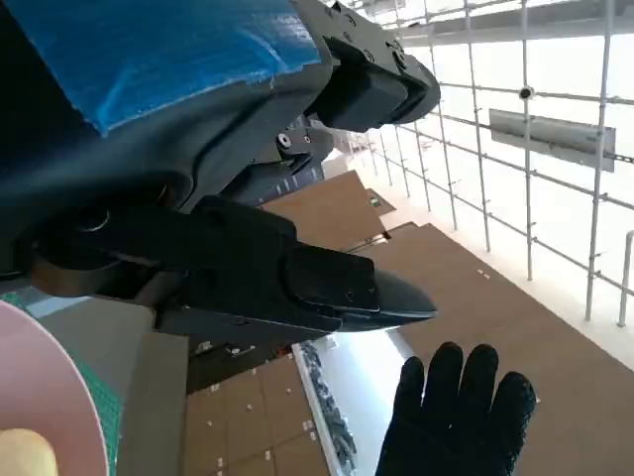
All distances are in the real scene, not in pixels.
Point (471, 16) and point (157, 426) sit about 11 feet from each other.
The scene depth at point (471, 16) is 9 feet.
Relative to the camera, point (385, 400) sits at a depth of 7 feet.
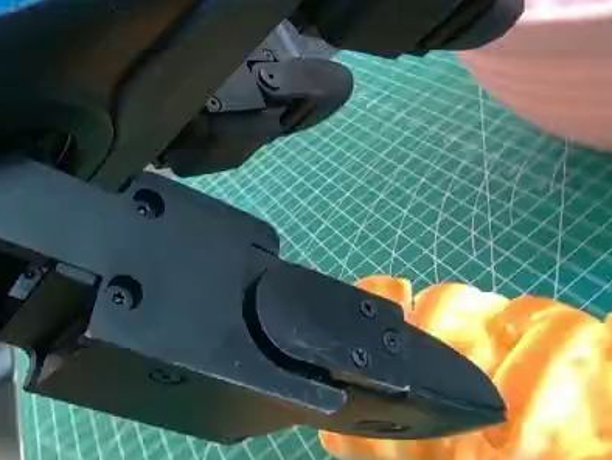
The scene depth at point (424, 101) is 1 foot.
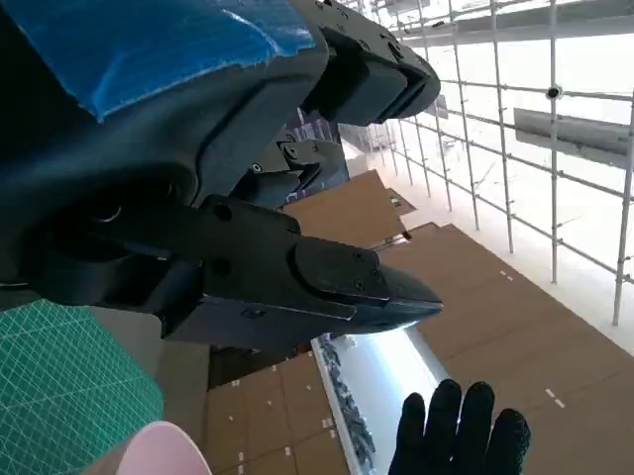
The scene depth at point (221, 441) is 7 feet.
